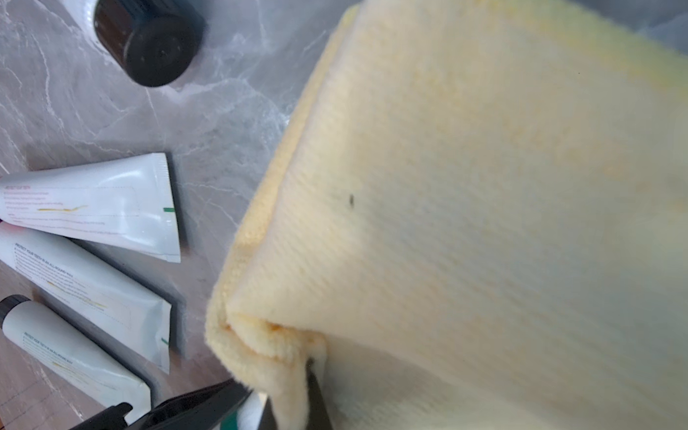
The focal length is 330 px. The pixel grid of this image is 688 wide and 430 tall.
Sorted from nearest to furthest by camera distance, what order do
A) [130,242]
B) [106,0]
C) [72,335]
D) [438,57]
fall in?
[438,57] < [106,0] < [130,242] < [72,335]

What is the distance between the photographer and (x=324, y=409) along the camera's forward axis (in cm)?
7.9

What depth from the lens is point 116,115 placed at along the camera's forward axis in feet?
0.493

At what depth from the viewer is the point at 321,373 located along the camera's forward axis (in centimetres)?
9.0

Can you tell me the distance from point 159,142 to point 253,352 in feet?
0.348

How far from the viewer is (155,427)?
0.411 ft

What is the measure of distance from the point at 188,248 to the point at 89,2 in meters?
0.102

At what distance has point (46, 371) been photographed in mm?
312

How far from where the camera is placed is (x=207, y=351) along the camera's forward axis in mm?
175

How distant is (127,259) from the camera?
0.601ft

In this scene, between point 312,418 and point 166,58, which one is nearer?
point 312,418

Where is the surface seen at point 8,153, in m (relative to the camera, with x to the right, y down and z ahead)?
(-0.253, -0.043, 0.213)

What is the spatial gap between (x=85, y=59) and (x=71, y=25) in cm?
1.8

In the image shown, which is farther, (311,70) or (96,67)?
(96,67)

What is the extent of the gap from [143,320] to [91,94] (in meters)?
0.119

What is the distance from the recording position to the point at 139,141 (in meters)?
0.148

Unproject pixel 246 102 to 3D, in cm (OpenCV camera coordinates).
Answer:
(-3.7, -3.9, 11.8)

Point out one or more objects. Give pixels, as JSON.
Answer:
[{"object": "yellow cloth", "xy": [522, 220]}]
